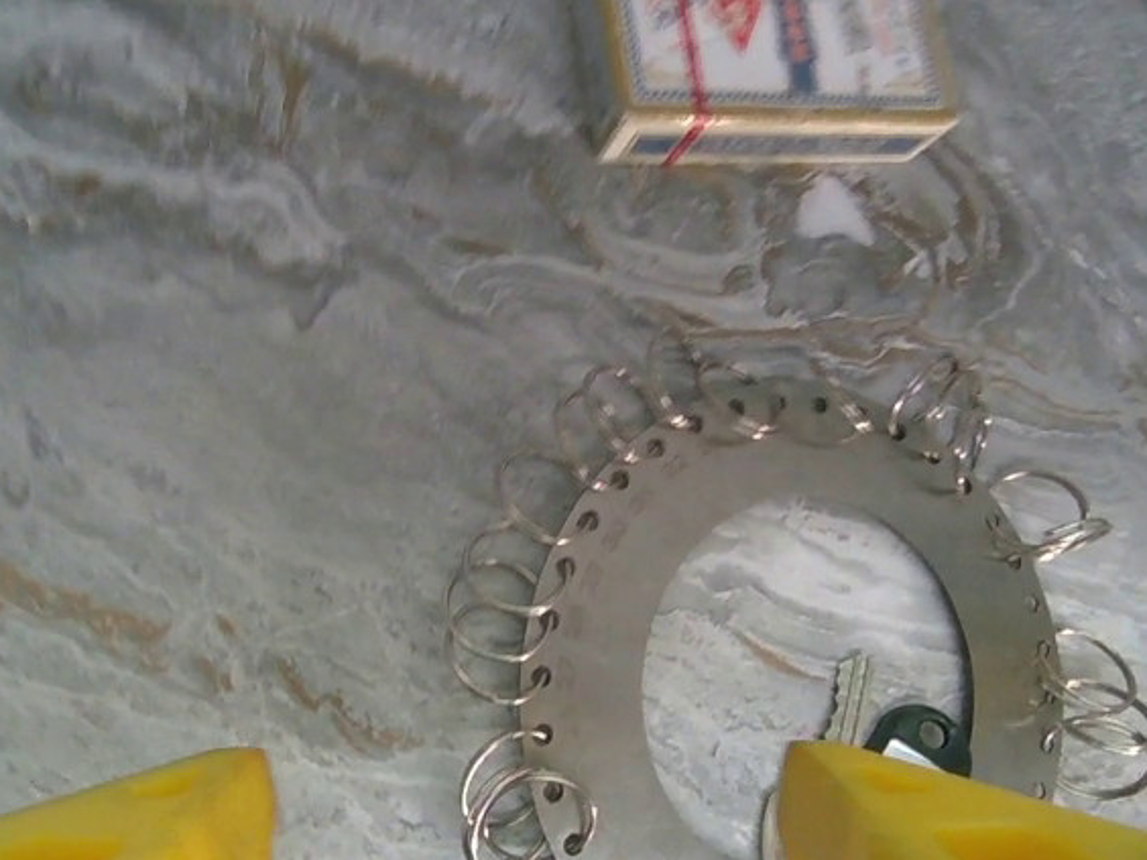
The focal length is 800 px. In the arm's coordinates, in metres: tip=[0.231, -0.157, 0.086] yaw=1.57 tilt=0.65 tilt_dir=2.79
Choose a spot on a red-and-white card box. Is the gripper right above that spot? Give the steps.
Red-and-white card box: pixel (773, 70)
Spot straight below the gripper: (430, 716)
Offset right in the picture ≈ 0.074 m
Offset up in the picture ≈ 0.143 m
Picture right, in the arm's axes = (cos(yaw), sin(yaw)) = (cos(1.57), sin(1.57)) = (0.001, 1.000)
Picture up, in the arm's axes = (-sin(yaw), cos(yaw)) = (-1.000, 0.001)
Move = offset right * picture right + offset up * picture up = 0.074 * (0.001, 1.000) + 0.143 * (-1.000, 0.001) = (-0.143, 0.074) m
Target = tip + move = (0.231, -0.157) + (-0.143, 0.074) = (0.088, -0.083) m
Distance to move = sqrt((-0.143)^2 + 0.074^2) = 0.161 m
Lined up (within 0.02 m)? 0.161 >= 0.02, so no
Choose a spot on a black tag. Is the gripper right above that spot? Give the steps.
Black tag: pixel (887, 728)
Spot straight below the gripper: (430, 716)
Offset right in the picture ≈ 0.107 m
Offset up in the picture ≈ -0.006 m
Picture right, in the arm's axes = (cos(yaw), sin(yaw)) = (cos(1.57), sin(1.57)) = (0.001, 1.000)
Picture up, in the arm's axes = (-sin(yaw), cos(yaw)) = (-1.000, 0.001)
Move = offset right * picture right + offset up * picture up = 0.107 * (0.001, 1.000) + (-0.006) * (-1.000, 0.001) = (0.006, 0.107) m
Target = tip + move = (0.231, -0.157) + (0.006, 0.107) = (0.237, -0.050) m
Distance to move = sqrt(0.006^2 + 0.107^2) = 0.107 m
Lined up (within 0.02 m)? 0.107 >= 0.02, so no
